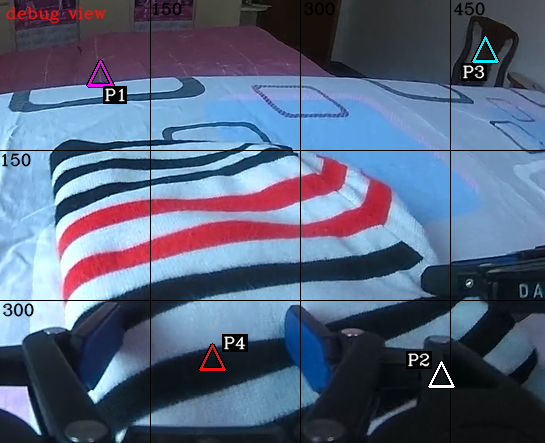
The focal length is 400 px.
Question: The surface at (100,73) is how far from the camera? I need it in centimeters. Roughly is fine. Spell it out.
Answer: One hundred twenty-one centimetres

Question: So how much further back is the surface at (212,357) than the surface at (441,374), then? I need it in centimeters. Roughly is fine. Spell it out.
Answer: Six centimetres

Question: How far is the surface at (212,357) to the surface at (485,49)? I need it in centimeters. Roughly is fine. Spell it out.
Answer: Two hundred seventy-nine centimetres

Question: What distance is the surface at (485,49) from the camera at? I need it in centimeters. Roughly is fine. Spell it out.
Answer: Two hundred twenty-two centimetres

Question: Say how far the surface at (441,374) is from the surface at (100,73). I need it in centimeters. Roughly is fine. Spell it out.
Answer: One hundred forty centimetres

